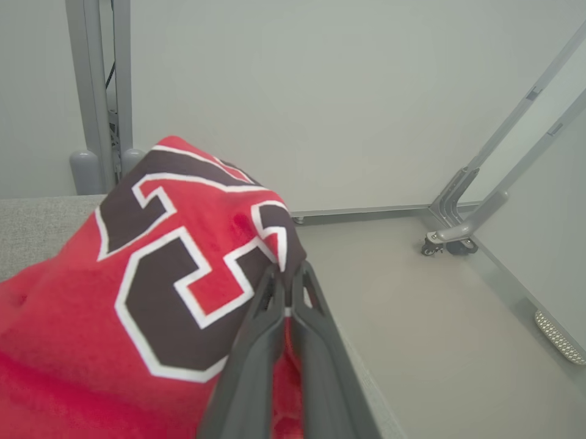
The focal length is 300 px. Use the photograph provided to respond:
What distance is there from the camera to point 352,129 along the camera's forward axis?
684 mm

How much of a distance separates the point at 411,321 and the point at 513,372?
0.948 feet

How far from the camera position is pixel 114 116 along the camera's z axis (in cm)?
46.8

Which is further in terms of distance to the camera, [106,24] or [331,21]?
[331,21]

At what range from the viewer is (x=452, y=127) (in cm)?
82.1

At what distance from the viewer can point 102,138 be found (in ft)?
1.580

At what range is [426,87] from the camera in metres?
0.682

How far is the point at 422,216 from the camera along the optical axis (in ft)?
3.664

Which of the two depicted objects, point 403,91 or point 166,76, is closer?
point 166,76

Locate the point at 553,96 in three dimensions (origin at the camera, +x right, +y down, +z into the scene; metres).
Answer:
(0.705, -0.334, 0.834)

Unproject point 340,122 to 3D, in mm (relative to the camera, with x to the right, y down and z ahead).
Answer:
(100, -204, 658)

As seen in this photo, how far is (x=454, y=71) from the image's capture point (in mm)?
678

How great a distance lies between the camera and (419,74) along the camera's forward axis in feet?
2.130

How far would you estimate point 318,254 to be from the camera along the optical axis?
0.802 meters

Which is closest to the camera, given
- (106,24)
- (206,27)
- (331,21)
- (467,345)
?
(106,24)

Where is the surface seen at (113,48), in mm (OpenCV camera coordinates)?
(-241, -229, 407)

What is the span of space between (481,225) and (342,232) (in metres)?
0.464

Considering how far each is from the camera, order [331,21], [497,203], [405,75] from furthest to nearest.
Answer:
[497,203] > [405,75] > [331,21]

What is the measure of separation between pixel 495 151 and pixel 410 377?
76.1cm

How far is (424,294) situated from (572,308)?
14.42 inches

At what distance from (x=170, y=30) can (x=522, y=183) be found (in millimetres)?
952

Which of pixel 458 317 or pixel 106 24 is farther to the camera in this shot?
pixel 458 317

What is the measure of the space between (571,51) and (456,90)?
0.340 metres
